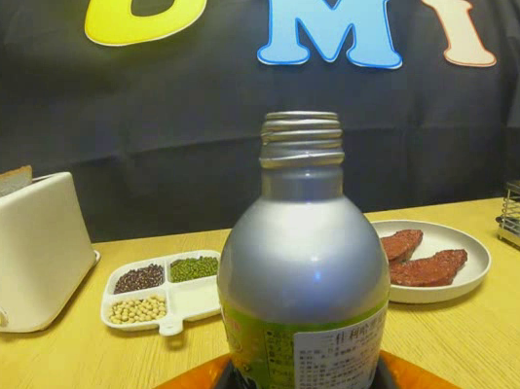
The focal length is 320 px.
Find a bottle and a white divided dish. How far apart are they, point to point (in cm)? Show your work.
Bottle: pixel (304, 264), depth ≈ 8.8 cm
White divided dish: pixel (192, 298), depth ≈ 31.9 cm
Difference across the image ≈ 14.0 cm
Depth difference = 31.9 - 8.8 = 23.1 cm
Distance = √(difference across the image² + depth difference²) = √(14.0² + 23.1²) = 27.0 cm
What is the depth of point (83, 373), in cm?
20.2
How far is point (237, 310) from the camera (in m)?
0.10
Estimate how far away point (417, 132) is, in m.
0.67
